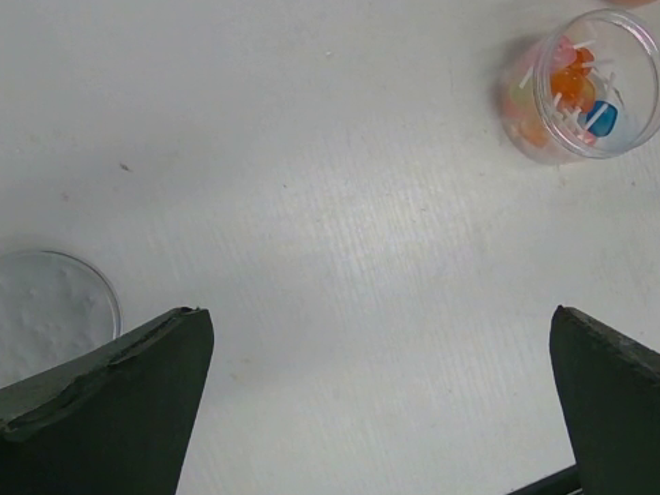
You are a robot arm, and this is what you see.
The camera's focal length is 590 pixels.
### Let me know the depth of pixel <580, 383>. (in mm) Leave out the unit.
121

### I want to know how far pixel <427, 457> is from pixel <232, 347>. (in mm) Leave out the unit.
144

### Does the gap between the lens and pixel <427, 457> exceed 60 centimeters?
Nope

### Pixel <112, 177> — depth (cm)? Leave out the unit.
34.5

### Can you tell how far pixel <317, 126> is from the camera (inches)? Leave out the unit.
14.2

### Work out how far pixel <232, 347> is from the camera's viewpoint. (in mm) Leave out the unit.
358

